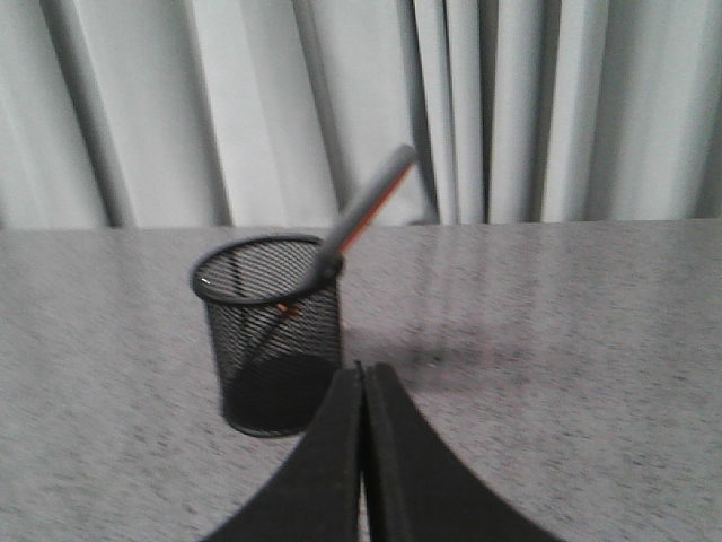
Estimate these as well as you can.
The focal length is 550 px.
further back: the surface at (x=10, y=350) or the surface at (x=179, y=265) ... The surface at (x=179, y=265).
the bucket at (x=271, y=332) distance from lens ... 11.5 inches.
